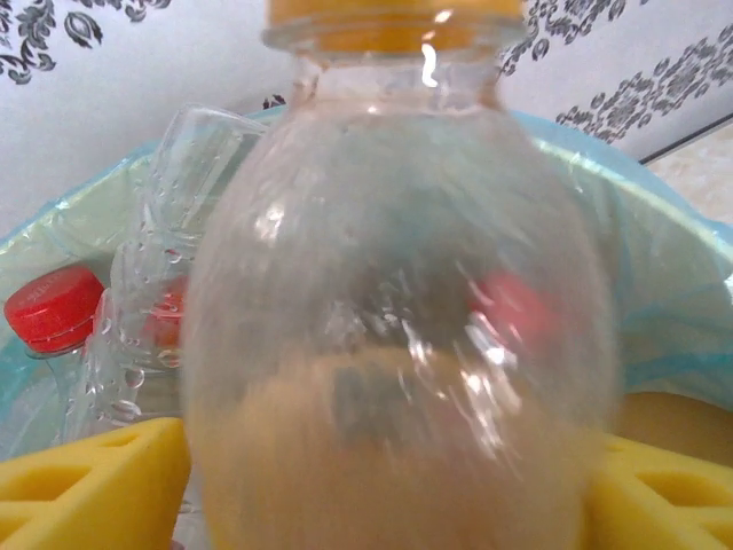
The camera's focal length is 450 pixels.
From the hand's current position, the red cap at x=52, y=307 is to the left.
